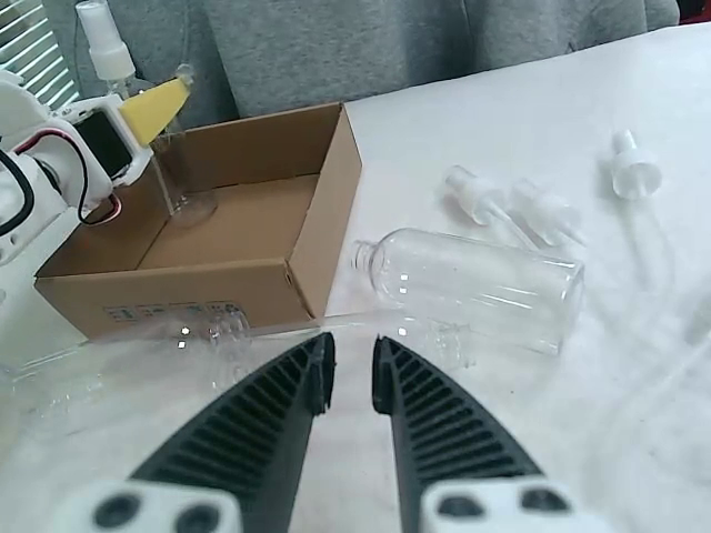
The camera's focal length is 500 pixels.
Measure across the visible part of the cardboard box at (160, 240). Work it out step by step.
Physical size: about 18.9 cm
Edge pixels: (47, 261), (349, 206)
Apparent size = sqrt((349 - 47)^2 + (261 - 206)^2) = 307 px
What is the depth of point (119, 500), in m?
0.071
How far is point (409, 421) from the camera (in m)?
0.104
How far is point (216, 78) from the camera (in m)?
0.530
